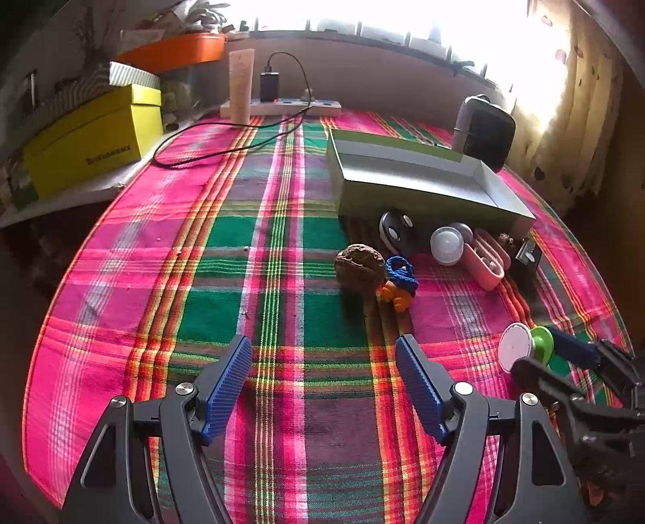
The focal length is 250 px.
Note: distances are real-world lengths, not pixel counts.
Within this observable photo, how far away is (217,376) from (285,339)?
0.190 feet

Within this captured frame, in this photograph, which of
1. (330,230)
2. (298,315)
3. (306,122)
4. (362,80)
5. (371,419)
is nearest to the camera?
(371,419)

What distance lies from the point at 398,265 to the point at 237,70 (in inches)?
15.58

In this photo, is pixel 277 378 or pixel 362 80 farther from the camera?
pixel 362 80

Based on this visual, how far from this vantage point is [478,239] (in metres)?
0.193

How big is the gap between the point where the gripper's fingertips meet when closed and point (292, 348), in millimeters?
18

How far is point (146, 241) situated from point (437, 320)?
0.235 meters

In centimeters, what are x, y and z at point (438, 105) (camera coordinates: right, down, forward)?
(34.7, -50.7, 56.0)

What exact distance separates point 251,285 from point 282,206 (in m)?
0.088

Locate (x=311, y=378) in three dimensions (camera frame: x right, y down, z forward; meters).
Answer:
(-0.006, 0.055, 0.121)

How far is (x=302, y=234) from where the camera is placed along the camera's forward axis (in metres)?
0.192

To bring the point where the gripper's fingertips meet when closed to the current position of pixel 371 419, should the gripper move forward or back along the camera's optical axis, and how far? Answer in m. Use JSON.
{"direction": "back", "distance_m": 0.022}

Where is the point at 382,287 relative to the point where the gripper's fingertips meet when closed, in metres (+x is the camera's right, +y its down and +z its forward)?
(0.040, -0.025, 0.033)

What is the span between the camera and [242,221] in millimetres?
195

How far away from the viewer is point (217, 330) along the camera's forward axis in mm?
133

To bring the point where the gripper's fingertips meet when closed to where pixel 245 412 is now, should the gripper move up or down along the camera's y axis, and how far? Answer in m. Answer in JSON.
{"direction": "down", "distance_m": 0.034}

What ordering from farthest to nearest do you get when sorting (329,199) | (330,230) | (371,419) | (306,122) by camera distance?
(306,122), (329,199), (330,230), (371,419)

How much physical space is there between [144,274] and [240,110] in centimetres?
33.3

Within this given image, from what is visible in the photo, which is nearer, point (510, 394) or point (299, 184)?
point (510, 394)

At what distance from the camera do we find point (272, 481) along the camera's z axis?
0.275 ft

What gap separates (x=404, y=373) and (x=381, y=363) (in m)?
0.031

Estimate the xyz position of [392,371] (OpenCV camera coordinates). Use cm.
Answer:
(3.9, 5.5, 12.7)

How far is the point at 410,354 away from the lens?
0.313 ft

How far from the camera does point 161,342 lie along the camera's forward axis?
122 mm

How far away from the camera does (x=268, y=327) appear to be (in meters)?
0.139

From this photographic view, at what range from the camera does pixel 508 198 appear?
0.254m
